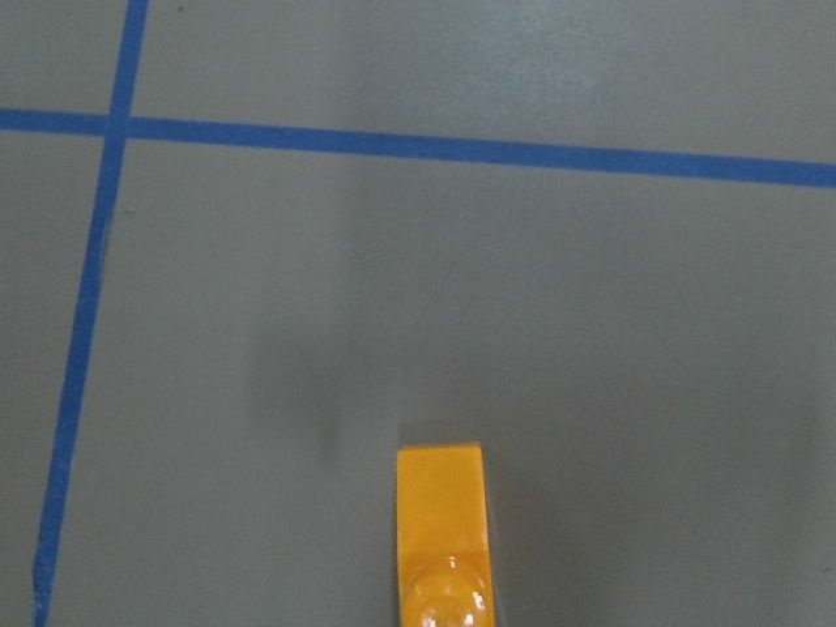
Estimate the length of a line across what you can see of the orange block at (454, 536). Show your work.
Real size ≈ 3.0 cm
Edge pixels: (398, 539), (488, 535)
Size in the image = sqrt((488 - 398)^2 + (539 - 535)^2) = 90 px
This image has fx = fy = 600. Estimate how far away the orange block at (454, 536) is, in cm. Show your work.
Depth = focal length * real size / size in the image = 600 * 3.0 / 90 = 20.0 cm
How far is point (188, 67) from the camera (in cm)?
26.6
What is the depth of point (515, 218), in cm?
24.9
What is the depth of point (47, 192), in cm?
26.4
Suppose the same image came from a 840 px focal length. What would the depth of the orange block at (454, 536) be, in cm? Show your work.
Depth = focal length * real size / size in the image = 840 * 3.0 / 90 = 28.0 cm
